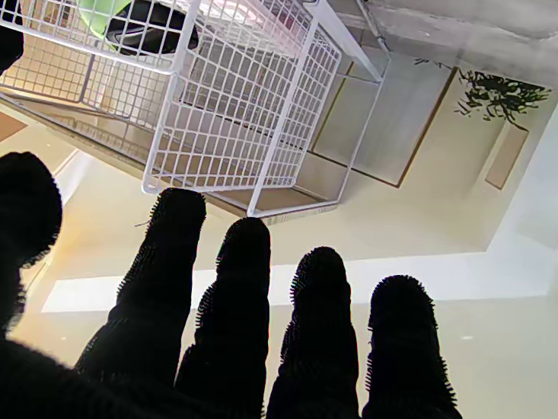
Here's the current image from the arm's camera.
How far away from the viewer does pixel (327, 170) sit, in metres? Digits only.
0.538
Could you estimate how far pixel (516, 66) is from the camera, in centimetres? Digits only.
38.0
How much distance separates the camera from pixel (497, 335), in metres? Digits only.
0.478
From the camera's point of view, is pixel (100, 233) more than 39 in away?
No.
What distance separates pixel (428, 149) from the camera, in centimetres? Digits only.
50.9
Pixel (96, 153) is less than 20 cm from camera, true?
No.
